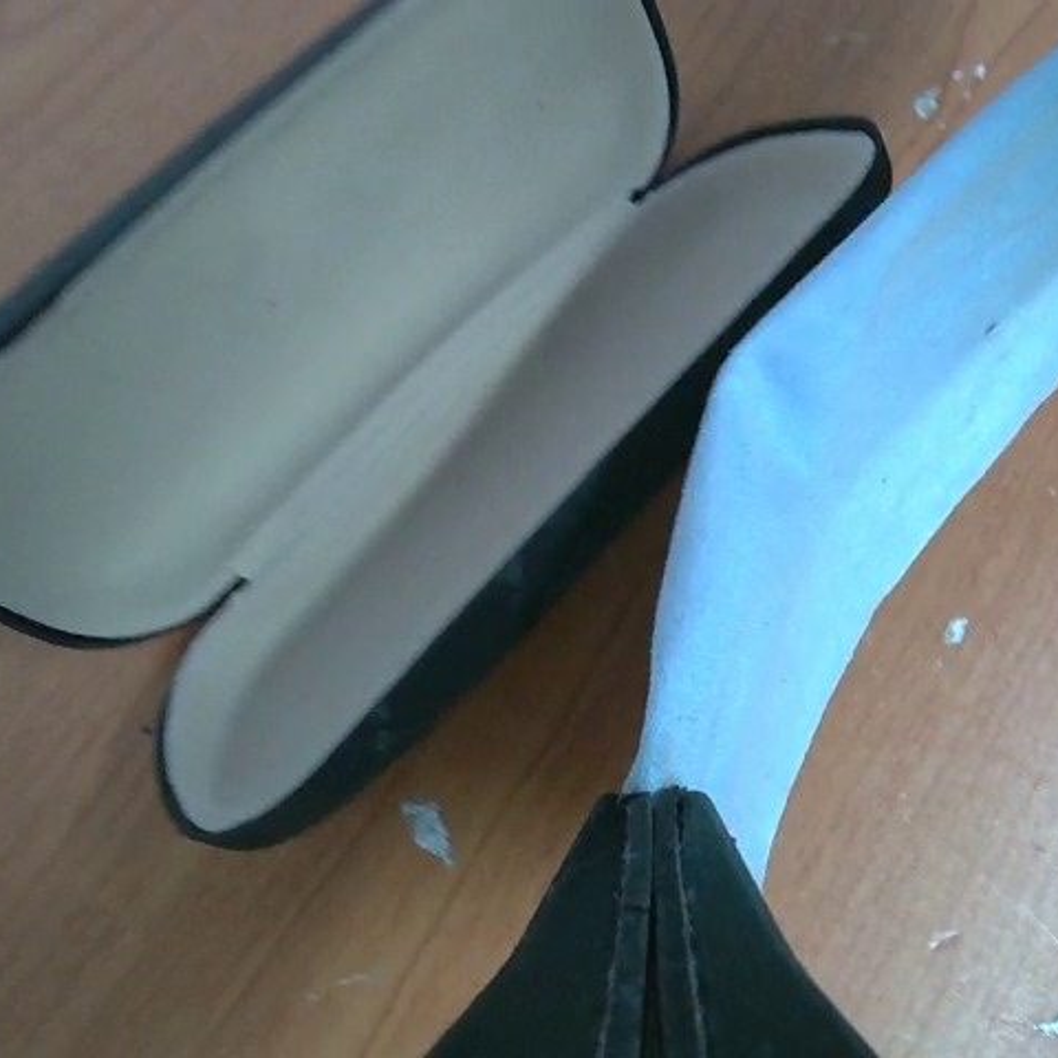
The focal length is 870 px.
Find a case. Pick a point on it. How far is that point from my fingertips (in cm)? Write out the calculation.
Where the fingertips would meet: pixel (650, 847), depth ≈ 9.5 cm
Case: pixel (329, 406), depth ≈ 17.5 cm
Forward = object depth - fingertip depth = 17.5 - 9.5 = 8.0 cm
Right of the fingertips ≈ -6.4 cm
Down from the fingertips ≈ -6.0 cm
Total distance = sqrt(forward^2 + right^2 + down^2) = sqrt(8.0^2 + (-6.4)^2 + (-6.0)^2) = 11.9 cm
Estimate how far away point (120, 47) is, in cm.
19.4
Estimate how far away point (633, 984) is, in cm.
6.1
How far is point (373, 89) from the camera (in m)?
0.147
